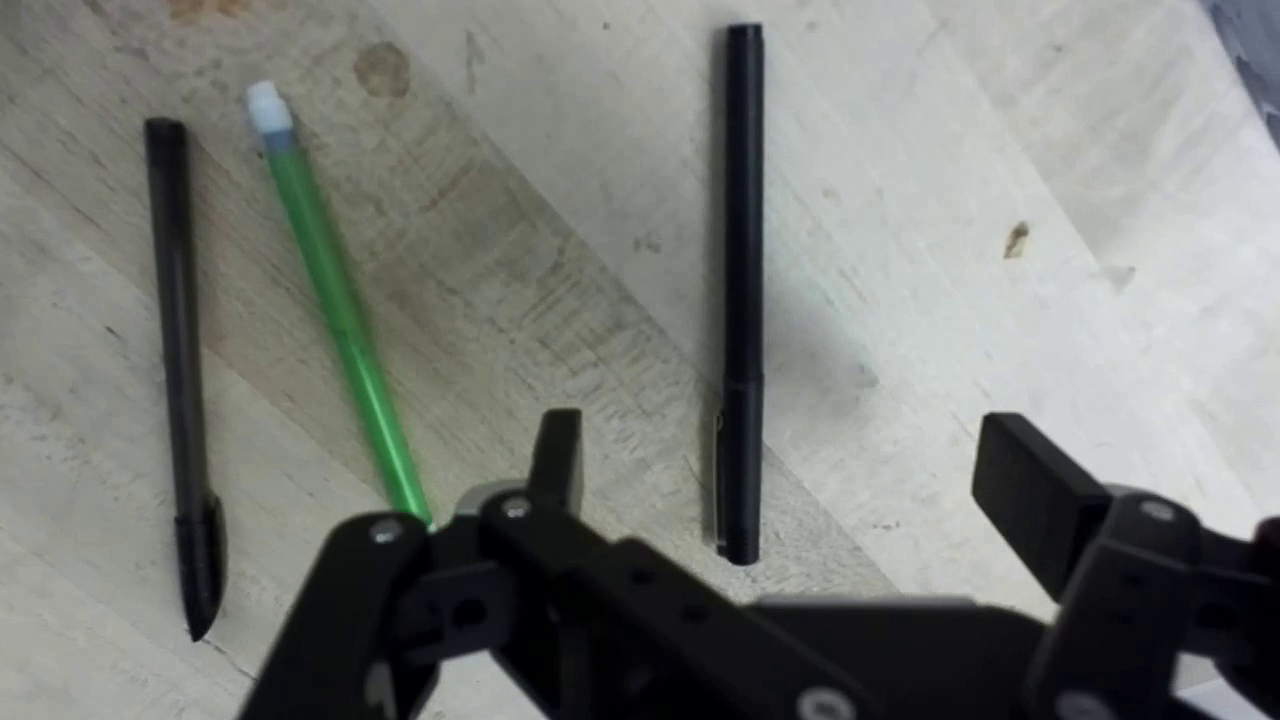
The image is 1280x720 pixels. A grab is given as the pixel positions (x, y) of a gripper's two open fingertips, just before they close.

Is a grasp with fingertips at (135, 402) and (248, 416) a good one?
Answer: Yes

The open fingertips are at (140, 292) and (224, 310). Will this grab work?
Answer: Yes

